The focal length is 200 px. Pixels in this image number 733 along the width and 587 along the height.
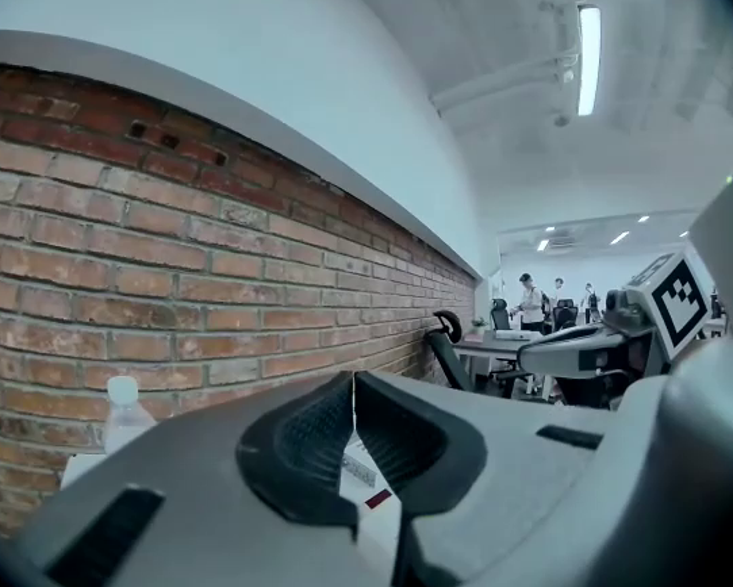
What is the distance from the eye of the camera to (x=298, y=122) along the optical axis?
13.37 inches

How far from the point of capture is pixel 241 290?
0.401 meters

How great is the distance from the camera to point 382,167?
23.66 inches

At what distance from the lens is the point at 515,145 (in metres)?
2.041

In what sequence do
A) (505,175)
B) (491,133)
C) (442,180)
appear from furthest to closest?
1. (505,175)
2. (491,133)
3. (442,180)

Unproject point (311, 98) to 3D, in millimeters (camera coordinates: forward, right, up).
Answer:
(362, -127, 480)

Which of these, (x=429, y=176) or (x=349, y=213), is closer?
(x=349, y=213)

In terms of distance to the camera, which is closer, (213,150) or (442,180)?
(213,150)

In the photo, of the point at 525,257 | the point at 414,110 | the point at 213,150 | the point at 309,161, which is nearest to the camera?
the point at 213,150

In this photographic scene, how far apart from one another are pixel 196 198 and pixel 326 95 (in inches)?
17.07

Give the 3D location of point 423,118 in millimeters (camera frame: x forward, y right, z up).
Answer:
(1060, 406, 1146)

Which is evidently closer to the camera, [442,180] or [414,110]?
[414,110]

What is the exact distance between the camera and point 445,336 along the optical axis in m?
1.074

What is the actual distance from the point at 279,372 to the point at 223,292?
23.8 centimetres

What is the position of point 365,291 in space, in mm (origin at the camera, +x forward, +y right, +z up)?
(753, -2, 7)

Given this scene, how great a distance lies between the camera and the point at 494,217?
8.314 ft

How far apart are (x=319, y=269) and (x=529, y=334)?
6.714ft

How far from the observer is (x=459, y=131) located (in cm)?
198.3

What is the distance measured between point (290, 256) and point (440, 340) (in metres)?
0.820

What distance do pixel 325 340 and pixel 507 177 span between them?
329.4cm

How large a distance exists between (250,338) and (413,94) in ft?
5.319

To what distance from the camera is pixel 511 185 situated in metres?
2.340

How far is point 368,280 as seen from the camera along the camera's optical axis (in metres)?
0.767
